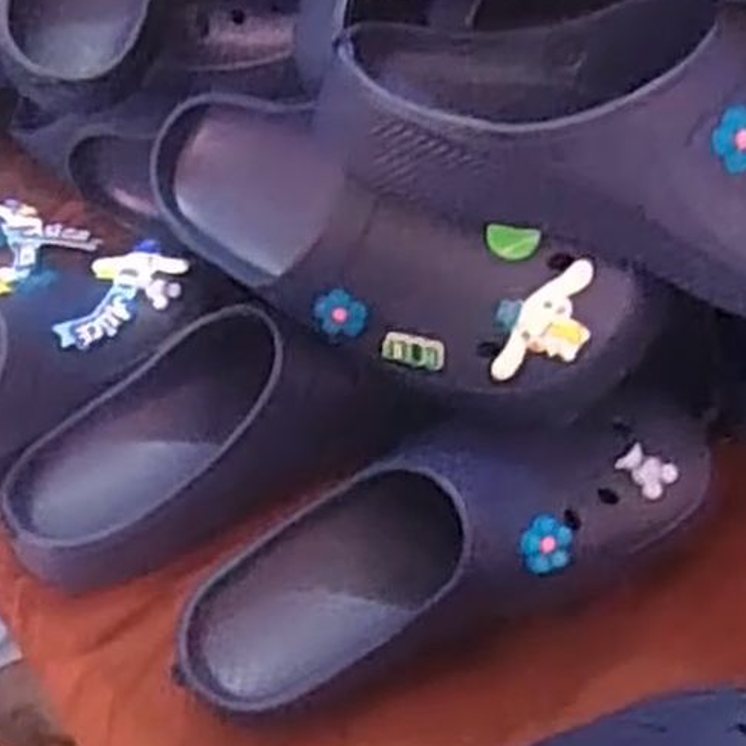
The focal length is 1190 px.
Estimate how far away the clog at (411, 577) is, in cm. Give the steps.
Opposite edges: (173, 663), (708, 428)
Real span ≈ 27.9 cm
Apparent span = √((708 - 173)² + (663 - 428)²) = 584 px
Distance = focal length × real span / apparent span = 1190 × 27.9 / 584 = 56.9 cm
